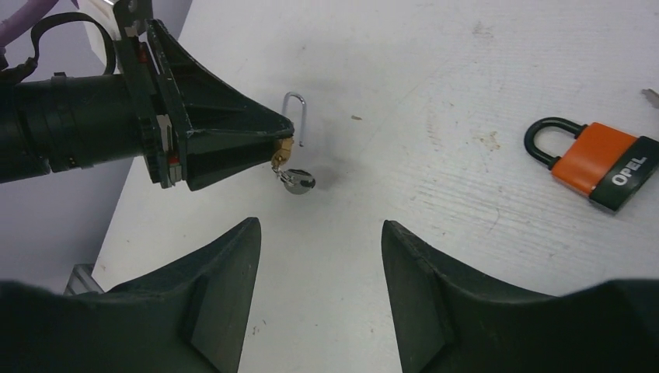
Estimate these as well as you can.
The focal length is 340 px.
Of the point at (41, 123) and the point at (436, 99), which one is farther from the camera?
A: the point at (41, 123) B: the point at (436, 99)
B
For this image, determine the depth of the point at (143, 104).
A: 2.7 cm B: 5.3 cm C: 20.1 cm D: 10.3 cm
C
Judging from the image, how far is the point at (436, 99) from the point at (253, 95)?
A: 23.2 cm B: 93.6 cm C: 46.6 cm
A
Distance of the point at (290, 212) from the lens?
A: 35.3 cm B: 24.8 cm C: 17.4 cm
A
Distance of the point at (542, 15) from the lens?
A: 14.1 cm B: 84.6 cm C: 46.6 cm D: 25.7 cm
D
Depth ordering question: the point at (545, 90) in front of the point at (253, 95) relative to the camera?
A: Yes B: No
A
